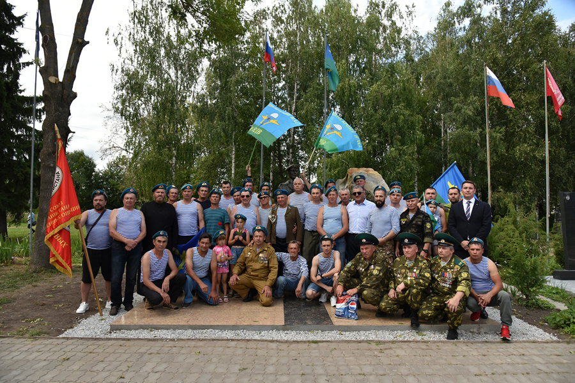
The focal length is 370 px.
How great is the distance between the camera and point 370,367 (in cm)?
361

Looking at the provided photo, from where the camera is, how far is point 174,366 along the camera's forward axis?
3.63 meters

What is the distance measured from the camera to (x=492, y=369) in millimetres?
3582

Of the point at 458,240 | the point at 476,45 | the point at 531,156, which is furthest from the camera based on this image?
the point at 476,45

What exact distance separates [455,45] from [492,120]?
244 inches

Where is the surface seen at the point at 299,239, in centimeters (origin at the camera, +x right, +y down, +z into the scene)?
(21, 82, 631)

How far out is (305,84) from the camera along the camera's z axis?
846 inches

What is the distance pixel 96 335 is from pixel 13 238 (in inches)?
490

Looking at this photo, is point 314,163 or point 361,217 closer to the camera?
point 361,217

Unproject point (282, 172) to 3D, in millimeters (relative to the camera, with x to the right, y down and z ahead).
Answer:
(-298, -1210, 22844)

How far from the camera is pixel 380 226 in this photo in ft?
19.0

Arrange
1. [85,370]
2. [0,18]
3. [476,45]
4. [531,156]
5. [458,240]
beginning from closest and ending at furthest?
[85,370] < [458,240] < [0,18] < [531,156] < [476,45]

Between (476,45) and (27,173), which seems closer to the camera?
(27,173)

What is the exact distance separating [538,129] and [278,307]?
21531 millimetres

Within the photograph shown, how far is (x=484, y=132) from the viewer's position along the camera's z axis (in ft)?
66.9

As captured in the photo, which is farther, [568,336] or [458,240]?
[458,240]

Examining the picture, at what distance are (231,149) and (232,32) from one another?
9.79 metres

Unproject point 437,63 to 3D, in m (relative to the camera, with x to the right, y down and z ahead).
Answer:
(10.02, -8.57, 24.61)

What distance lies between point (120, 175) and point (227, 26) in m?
20.7

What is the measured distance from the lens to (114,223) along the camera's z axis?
17.5ft

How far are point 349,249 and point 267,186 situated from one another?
6.66ft

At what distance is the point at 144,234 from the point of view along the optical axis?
5492 millimetres

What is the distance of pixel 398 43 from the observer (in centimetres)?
2212
